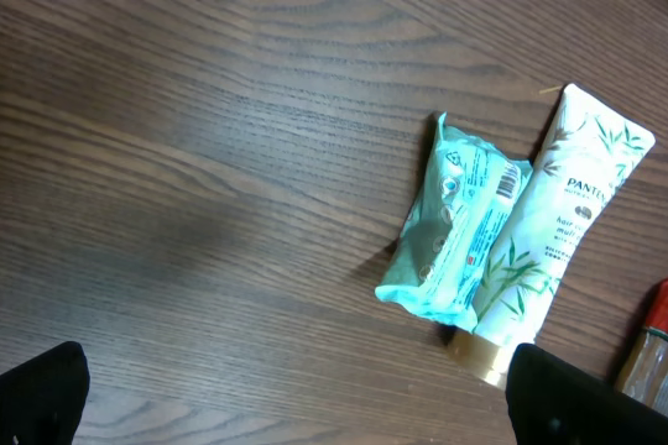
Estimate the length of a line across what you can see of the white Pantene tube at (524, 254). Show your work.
Real size: about 21.1 cm
Endpoints: (459, 361), (613, 110)
Size in pixels = sqrt((613 - 459)^2 + (361 - 110)^2) = 294 px
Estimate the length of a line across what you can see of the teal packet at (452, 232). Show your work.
Real size: about 12.0 cm
Endpoints: (421, 316), (486, 142)
Size in pixels = sqrt((486 - 421)^2 + (316 - 142)^2) = 186 px
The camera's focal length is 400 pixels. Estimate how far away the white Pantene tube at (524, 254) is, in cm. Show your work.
Distance from the camera = focal length * real size / size in pixels = 400 * 21.1 / 294 = 28.7 cm
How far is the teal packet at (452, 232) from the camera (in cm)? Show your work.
Distance from the camera = focal length * real size / size in pixels = 400 * 12.0 / 186 = 25.8 cm
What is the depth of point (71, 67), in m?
0.209
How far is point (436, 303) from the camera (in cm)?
24.7
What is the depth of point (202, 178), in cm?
23.6
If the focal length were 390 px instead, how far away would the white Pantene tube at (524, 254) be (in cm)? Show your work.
Distance from the camera = focal length * real size / size in pixels = 390 * 21.1 / 294 = 28.0 cm
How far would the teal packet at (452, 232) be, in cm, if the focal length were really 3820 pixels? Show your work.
Distance from the camera = focal length * real size / size in pixels = 3820 * 12.0 / 186 = 246.5 cm
